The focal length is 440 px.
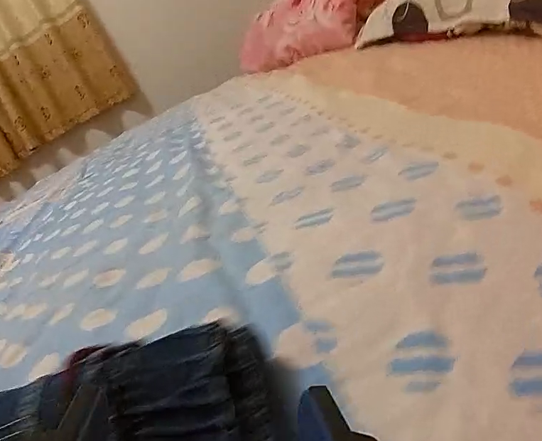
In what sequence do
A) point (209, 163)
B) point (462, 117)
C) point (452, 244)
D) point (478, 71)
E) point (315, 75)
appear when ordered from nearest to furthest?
1. point (452, 244)
2. point (462, 117)
3. point (478, 71)
4. point (209, 163)
5. point (315, 75)

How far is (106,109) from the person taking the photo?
211.0 cm

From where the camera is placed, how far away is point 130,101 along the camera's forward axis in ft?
7.158

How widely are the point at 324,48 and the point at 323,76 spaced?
368 millimetres

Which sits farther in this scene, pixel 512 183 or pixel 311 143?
pixel 311 143

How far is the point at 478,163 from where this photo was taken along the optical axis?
0.279 metres

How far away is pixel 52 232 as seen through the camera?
603 millimetres

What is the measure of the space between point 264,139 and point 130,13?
1914 mm

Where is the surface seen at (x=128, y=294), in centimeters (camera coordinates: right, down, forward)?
(-10.6, 5.4, 30.8)

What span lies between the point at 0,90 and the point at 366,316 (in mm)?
2344

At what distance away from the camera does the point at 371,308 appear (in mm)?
203

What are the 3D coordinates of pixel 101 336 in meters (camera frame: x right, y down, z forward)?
(-0.112, 0.076, 0.267)

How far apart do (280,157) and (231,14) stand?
6.561 ft

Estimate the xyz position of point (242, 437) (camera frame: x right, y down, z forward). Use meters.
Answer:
(-0.009, 0.081, 0.149)

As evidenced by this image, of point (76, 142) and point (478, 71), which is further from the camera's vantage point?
point (76, 142)

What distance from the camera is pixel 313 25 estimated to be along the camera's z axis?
3.470 ft

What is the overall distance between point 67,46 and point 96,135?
522mm

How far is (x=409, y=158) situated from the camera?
12.85 inches

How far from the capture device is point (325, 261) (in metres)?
0.250

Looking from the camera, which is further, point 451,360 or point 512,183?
point 512,183

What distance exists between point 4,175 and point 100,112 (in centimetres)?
62.7

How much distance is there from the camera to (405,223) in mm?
252

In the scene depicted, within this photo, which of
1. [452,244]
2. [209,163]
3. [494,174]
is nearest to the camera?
[452,244]
